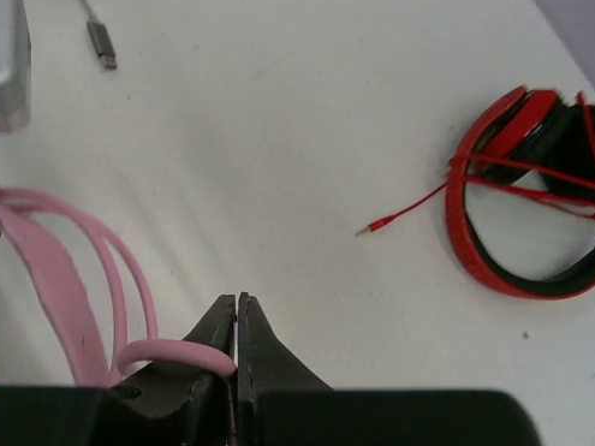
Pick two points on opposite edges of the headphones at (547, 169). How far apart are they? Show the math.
True size: about 16.5 cm
Edges: (524, 296), (560, 98)
Apparent size = sqrt((560 - 524)^2 + (296 - 98)^2) = 201 px
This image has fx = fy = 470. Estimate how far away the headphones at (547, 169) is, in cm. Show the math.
Depth = focal length * true size / apparent size = 470 * 16.5 / 201 = 38.6 cm
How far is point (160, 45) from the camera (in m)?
0.44
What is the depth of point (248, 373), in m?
0.08
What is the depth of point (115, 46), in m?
0.44
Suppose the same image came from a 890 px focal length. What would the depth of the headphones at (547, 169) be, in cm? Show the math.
Depth = focal length * true size / apparent size = 890 * 16.5 / 201 = 73.1 cm
